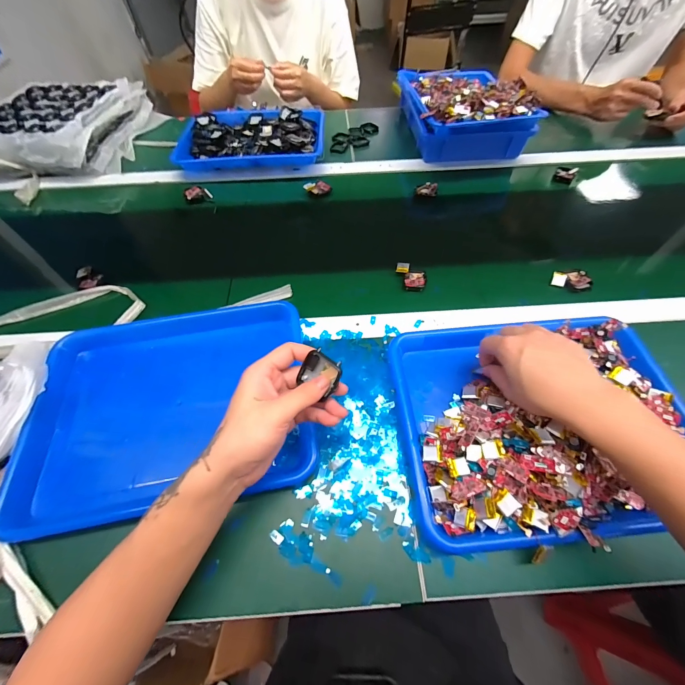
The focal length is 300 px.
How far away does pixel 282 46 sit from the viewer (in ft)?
2.695

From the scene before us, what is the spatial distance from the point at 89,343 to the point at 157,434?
0.514 feet

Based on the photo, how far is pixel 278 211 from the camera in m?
0.644

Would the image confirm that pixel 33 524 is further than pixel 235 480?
Yes

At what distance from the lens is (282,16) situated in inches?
30.60

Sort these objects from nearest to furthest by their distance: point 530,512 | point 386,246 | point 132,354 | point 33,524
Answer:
point 530,512
point 33,524
point 132,354
point 386,246

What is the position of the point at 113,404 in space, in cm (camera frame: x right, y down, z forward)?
(-31.5, 8.5, 41.8)

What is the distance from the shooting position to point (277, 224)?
654mm

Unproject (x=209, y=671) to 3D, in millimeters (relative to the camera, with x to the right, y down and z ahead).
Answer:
(-273, 675, 623)

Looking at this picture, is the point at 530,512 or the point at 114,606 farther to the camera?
the point at 530,512

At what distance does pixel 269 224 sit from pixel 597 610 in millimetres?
1133

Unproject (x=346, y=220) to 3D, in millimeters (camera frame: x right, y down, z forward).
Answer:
(8, -276, 684)

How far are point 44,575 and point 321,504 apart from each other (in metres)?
0.301

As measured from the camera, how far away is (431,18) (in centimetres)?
180.7

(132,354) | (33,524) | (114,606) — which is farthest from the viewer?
(132,354)

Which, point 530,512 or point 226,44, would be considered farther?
point 226,44

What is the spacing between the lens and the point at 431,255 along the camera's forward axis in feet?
2.302

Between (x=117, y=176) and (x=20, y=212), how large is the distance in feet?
0.999

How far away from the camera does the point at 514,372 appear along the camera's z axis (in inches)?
11.96

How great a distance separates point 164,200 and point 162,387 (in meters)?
0.588

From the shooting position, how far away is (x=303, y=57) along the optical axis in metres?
0.827

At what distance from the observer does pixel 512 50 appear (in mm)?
791

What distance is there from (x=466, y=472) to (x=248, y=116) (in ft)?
2.909
